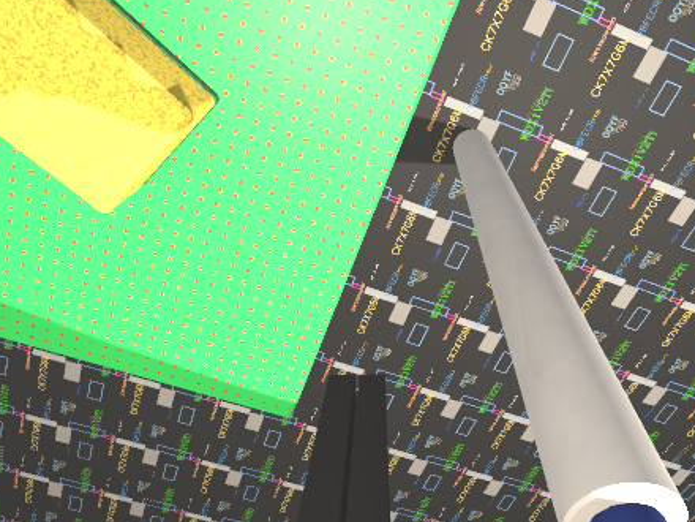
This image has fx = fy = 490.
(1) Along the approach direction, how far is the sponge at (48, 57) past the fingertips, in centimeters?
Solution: About 12.1 centimeters
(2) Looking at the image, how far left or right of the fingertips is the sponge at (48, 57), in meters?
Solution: Left: 0.134 meters
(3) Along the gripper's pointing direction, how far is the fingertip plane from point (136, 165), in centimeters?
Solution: About 11.8 centimeters
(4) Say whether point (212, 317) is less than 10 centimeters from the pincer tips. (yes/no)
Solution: No
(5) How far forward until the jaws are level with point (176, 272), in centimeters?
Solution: About 15.4 centimeters
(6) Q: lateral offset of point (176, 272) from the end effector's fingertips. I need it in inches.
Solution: Left: 4.7 inches
